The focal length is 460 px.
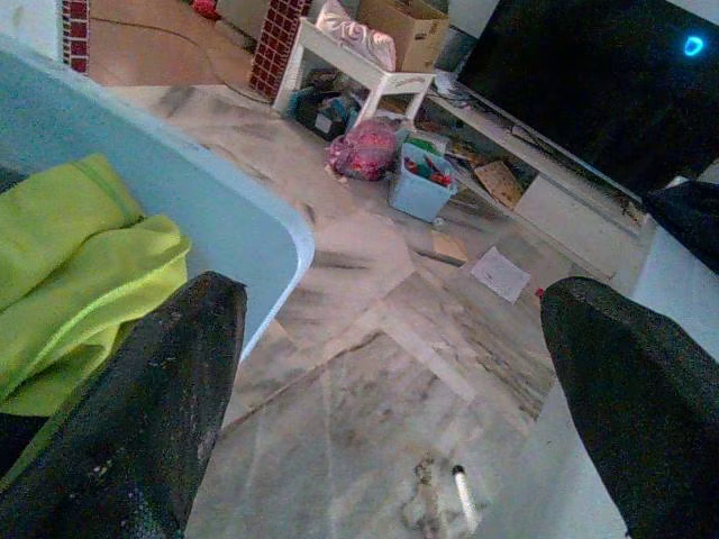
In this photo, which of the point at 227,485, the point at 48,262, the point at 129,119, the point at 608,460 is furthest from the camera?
the point at 227,485

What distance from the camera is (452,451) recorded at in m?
0.99

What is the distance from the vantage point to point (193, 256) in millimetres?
360

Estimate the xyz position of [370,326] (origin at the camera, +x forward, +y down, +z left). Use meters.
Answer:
(1.170, 0.153, -0.025)

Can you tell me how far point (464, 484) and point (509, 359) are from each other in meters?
0.45

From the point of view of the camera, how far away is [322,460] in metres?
0.87

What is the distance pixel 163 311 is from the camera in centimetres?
7.7

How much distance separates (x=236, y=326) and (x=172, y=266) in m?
0.21

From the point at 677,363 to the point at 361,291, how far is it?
119.0 centimetres

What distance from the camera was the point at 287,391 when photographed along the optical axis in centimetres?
94.7

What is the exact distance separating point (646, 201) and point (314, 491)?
0.71 m

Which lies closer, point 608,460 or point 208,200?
point 608,460

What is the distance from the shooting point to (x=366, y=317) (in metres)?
1.19

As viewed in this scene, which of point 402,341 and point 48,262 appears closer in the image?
point 48,262

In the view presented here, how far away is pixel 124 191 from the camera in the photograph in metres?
0.31

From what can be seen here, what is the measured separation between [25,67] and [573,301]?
1.407 ft

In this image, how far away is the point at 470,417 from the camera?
42.57 inches

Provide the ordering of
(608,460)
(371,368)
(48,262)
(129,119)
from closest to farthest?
(608,460), (48,262), (129,119), (371,368)

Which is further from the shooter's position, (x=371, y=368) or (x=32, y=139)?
(x=371, y=368)

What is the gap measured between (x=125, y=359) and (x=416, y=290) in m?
1.31

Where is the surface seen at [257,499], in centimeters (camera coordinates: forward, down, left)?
(78.3, 40.1, 17.7)

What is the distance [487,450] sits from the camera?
1.03m

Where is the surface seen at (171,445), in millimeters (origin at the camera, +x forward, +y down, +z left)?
(66, 26, 27)
